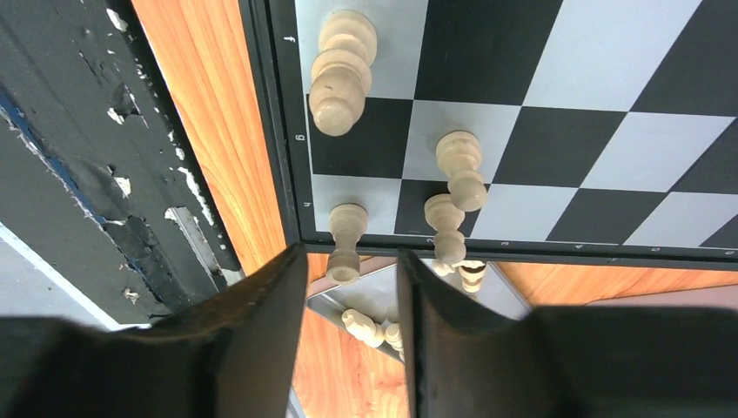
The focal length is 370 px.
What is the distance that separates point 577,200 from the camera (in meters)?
0.153

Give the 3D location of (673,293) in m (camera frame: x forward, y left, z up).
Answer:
(0.244, -0.203, -0.057)

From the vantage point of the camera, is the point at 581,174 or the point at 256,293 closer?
the point at 256,293

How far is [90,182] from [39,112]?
4.0 centimetres

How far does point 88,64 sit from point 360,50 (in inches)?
4.40

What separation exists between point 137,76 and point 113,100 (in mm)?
19

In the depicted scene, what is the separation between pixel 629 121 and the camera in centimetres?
12.4

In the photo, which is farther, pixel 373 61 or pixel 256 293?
pixel 373 61

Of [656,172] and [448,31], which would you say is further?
[656,172]

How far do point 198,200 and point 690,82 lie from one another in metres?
0.205

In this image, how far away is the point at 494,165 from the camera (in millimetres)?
141

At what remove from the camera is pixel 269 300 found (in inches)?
3.45

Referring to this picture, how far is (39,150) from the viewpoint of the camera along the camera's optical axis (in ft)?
0.543

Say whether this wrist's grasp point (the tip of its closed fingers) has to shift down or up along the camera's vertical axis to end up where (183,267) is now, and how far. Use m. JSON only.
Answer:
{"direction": "down", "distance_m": 0.021}

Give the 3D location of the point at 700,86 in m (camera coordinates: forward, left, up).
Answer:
(0.115, -0.104, 0.037)

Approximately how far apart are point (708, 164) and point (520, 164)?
0.226 ft

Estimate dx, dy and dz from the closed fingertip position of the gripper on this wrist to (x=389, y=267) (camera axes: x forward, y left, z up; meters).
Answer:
(0.079, -0.021, -0.019)

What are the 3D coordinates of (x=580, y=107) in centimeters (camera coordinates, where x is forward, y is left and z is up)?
(12.1, -7.0, 3.2)

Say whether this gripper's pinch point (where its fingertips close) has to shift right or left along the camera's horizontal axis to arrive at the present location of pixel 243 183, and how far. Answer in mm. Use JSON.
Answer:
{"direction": "left", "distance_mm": 53}

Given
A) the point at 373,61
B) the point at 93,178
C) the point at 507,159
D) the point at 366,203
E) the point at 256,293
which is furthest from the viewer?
the point at 93,178

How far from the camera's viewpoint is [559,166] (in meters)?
0.140

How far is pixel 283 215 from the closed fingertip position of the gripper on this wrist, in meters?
0.037

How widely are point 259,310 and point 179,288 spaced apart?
8.36 inches

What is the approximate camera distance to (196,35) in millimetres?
129

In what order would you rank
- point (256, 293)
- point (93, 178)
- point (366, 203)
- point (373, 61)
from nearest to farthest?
point (256, 293)
point (373, 61)
point (366, 203)
point (93, 178)

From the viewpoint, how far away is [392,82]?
117 mm

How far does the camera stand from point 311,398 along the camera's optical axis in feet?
1.460
